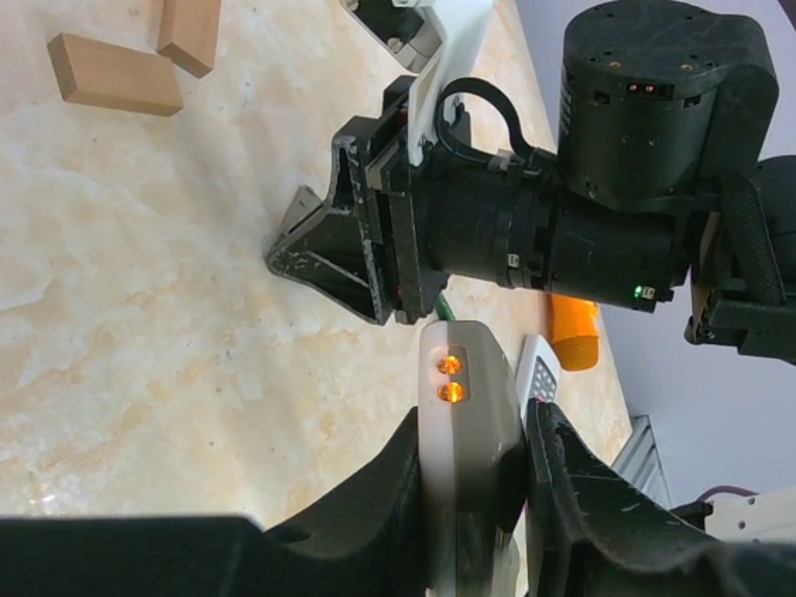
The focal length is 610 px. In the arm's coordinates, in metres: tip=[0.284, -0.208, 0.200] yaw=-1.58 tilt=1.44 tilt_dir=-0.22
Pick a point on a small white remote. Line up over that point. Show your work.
Small white remote: pixel (538, 373)
Where the gripper would land: (98, 499)
Error right in the image ≈ 0.346 m
Error up in the image ≈ 0.175 m
Image right, in the arm's axes = (cos(yaw), sin(yaw)) = (cos(-1.58), sin(-1.58)) = (-0.009, -1.000)
Image up, in the arm's axes = (-sin(yaw), cos(yaw)) = (1.000, -0.009)
Move = error right · image right + error up · image up = 0.346 · (-0.009, -1.000) + 0.175 · (1.000, -0.009) = (0.172, -0.348) m
Goal = tip + move = (0.284, -0.208) + (0.172, -0.348) = (0.456, -0.556) m
Length of the move = √(0.172² + (-0.348)²) = 0.388 m
Already lined up (within 0.02 m)? 0.388 ≥ 0.02, so no
